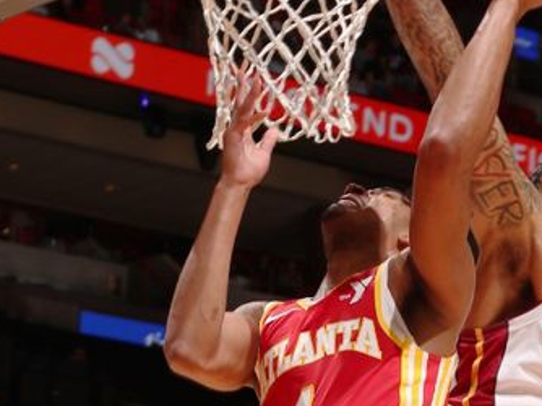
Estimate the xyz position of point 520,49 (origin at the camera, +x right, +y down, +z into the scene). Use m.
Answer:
(2.94, -1.81, 23.01)

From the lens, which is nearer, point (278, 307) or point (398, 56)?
point (278, 307)

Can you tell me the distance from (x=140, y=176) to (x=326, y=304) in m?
16.5

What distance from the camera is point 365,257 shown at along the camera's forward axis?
4.53m

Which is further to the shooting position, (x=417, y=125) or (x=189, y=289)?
(x=417, y=125)

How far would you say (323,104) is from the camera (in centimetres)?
613

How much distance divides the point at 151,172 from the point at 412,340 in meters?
16.6

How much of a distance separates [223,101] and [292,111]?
498 millimetres

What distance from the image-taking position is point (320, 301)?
14.4ft

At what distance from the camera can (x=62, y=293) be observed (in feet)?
67.5

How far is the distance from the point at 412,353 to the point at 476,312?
0.54 m

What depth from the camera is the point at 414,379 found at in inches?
165

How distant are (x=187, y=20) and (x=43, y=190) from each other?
12.0ft

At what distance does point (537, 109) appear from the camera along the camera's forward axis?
71.7 ft

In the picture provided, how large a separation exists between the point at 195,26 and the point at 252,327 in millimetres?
14361

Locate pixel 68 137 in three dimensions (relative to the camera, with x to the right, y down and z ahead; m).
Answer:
(-2.04, -0.66, 19.90)

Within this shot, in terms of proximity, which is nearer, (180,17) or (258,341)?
(258,341)

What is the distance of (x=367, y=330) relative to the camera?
4.23m

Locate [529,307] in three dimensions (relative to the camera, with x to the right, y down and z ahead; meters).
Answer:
(0.62, 0.25, 4.66)

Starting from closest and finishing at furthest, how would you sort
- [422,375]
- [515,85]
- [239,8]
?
1. [422,375]
2. [239,8]
3. [515,85]

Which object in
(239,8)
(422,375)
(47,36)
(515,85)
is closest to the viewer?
(422,375)

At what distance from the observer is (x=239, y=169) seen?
4.36m

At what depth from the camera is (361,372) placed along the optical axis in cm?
421
